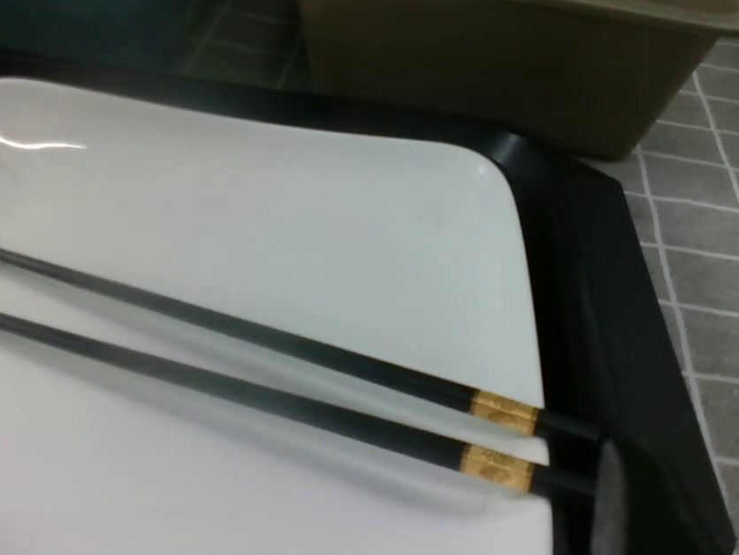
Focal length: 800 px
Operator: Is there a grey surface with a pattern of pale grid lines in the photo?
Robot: Yes, there is
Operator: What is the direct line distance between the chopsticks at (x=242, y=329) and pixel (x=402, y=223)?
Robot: around 8.8 centimeters
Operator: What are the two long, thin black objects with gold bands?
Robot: Chopsticks
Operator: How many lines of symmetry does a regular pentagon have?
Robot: A regular pentagon has five lines of symmetry.
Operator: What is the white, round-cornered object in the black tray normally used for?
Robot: Serving or holding food
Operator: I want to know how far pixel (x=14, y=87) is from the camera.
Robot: around 33.4 centimeters
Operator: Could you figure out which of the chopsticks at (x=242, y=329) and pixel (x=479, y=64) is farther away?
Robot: pixel (x=479, y=64)
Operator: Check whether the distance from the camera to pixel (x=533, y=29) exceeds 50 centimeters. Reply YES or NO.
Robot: NO
